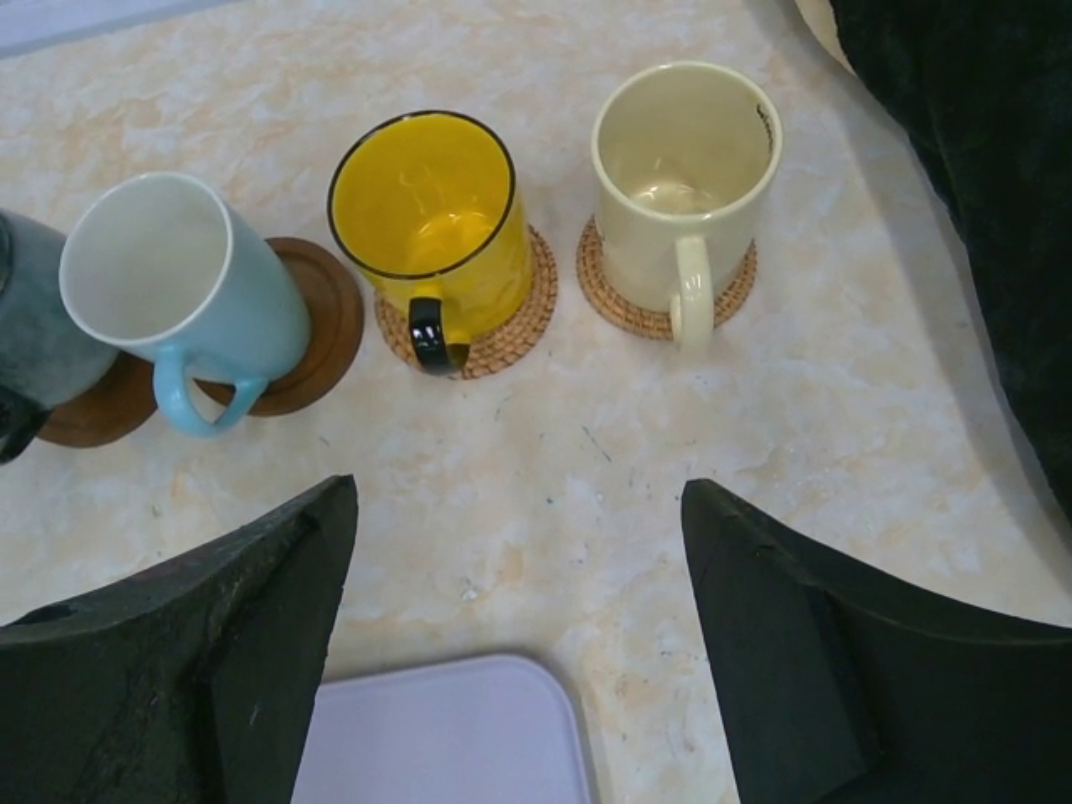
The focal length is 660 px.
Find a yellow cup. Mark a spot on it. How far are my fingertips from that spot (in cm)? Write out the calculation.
Where the fingertips would meet: pixel (519, 496), depth ≈ 14.9 cm
Yellow cup: pixel (427, 210), depth ≈ 36.4 cm
Forward = object depth − fingertip depth = 36.4 − 14.9 = 21.5 cm
Right of the fingertips ≈ -5.6 cm
Down from the fingertips ≈ -13.0 cm
Distance = √(forward² + right² + down²) = √(21.5² + (-5.6)² + (-13.0)²) = 25.7 cm
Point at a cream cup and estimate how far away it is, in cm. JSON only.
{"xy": [684, 176], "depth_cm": 35.0}
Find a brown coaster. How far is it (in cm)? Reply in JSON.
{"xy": [87, 411], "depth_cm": 38.4}
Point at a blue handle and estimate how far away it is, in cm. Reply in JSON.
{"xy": [173, 392], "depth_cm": 27.2}
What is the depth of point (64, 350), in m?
0.325
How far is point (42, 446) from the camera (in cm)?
39.1
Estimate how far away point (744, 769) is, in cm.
10.9
